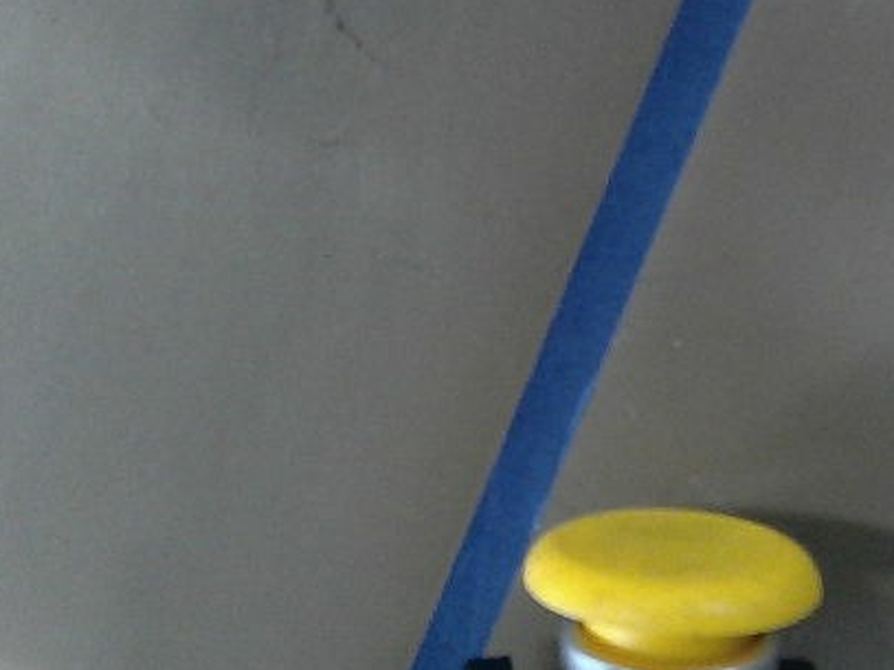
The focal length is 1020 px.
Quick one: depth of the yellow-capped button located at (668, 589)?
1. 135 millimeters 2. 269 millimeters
1.
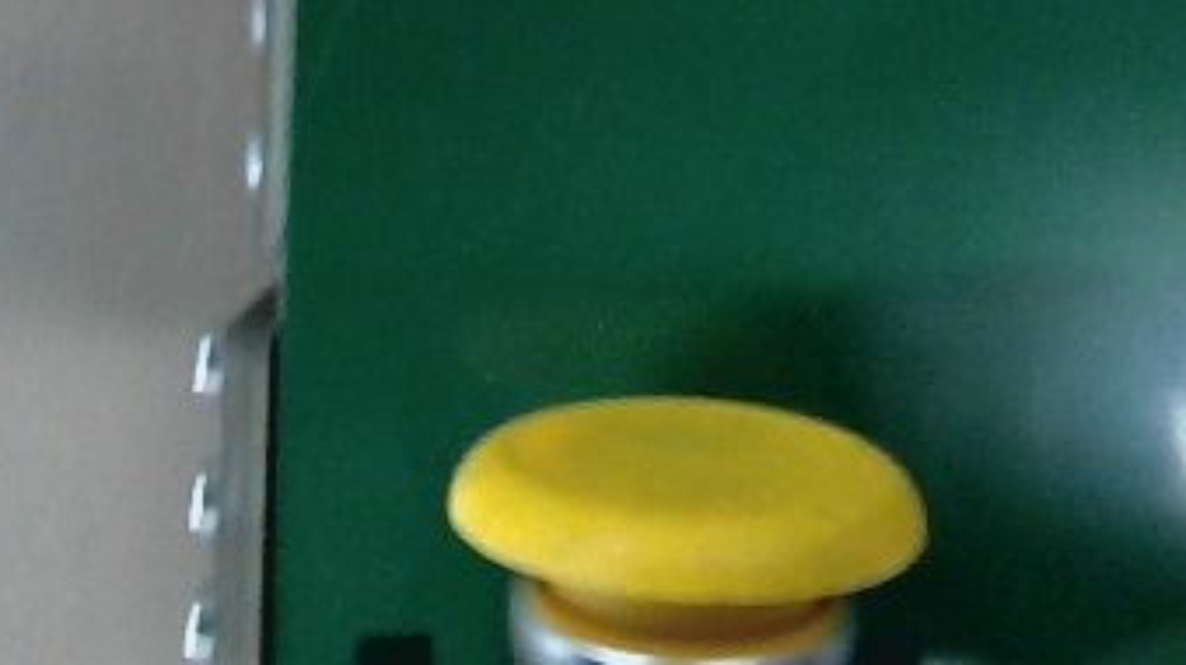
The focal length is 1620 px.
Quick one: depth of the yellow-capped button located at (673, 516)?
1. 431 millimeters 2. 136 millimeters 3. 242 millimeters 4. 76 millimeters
2.
